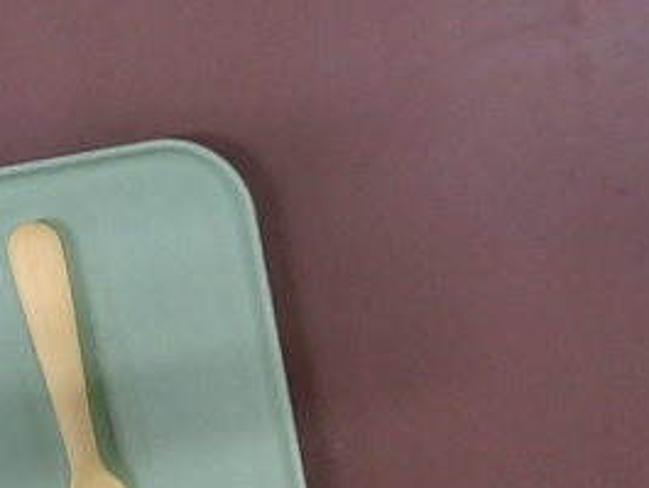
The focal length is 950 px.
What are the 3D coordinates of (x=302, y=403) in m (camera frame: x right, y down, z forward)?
(-0.009, 0.065, 0.395)

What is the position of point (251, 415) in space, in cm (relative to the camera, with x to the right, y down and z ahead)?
(-3.0, 7.0, 39.4)

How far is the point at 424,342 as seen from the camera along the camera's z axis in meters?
0.389

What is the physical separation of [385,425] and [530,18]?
175 millimetres

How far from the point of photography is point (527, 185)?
0.376m

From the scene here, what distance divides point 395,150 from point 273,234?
6.0 cm

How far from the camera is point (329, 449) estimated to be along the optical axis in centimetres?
39.8

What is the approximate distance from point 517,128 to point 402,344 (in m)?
0.099

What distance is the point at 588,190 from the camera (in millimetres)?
375

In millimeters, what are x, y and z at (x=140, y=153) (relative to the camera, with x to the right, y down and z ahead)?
(-72, -36, 377)

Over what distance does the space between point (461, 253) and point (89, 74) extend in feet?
0.541

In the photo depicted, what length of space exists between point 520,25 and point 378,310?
0.127 metres

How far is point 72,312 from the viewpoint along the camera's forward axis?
1.275 feet

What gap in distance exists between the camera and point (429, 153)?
0.376 m

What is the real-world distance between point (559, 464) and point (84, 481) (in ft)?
0.646

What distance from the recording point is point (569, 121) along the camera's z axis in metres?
0.372

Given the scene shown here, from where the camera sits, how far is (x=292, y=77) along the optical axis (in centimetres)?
37.4

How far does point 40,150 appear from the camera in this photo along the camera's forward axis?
0.383 metres
